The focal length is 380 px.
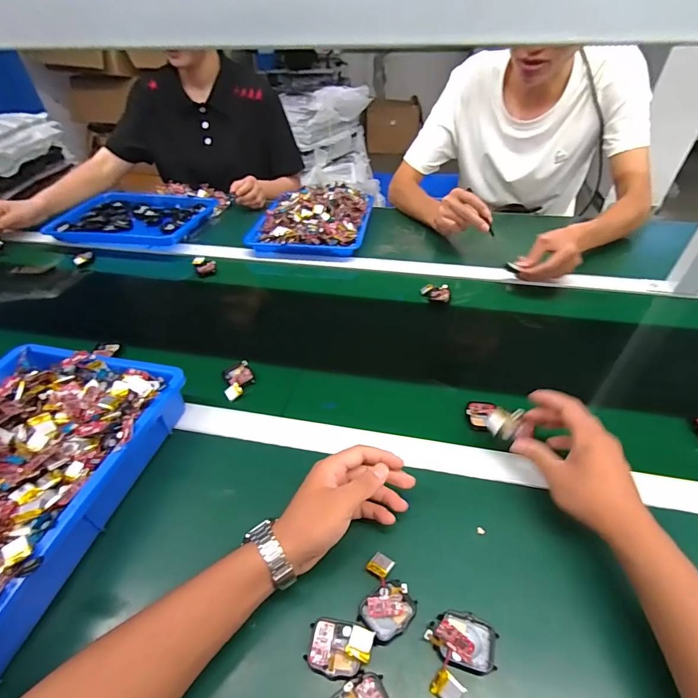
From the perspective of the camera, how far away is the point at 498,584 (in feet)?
1.071

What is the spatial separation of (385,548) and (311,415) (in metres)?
0.199

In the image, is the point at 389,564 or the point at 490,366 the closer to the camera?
the point at 389,564

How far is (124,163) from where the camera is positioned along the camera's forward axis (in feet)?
3.525

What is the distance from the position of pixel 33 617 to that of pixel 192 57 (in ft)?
3.680

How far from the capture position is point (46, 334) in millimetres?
1150

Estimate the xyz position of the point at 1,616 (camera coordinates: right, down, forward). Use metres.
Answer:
(-0.264, 0.205, 0.274)

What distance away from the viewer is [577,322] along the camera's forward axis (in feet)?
3.664

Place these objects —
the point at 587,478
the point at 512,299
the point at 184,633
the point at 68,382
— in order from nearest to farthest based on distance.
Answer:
the point at 184,633 < the point at 587,478 < the point at 68,382 < the point at 512,299

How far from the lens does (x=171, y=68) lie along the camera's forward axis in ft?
3.272

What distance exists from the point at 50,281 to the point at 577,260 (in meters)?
1.242

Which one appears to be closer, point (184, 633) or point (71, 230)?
point (184, 633)

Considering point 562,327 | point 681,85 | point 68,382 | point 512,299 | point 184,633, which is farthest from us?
point 681,85

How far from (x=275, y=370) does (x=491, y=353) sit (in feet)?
2.356

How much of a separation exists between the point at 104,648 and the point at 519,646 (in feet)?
1.032

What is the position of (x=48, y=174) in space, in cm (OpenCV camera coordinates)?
(-74.7, -42.5, 99.9)

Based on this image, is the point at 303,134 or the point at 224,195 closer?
the point at 224,195

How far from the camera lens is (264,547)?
0.297 metres

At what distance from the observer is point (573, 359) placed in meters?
1.130

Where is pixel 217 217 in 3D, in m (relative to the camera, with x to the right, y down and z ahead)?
(-0.312, -0.306, 0.949)

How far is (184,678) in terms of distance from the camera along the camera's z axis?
0.256 metres

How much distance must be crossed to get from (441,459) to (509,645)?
0.186 metres

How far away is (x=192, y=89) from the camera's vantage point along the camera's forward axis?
3.302 feet
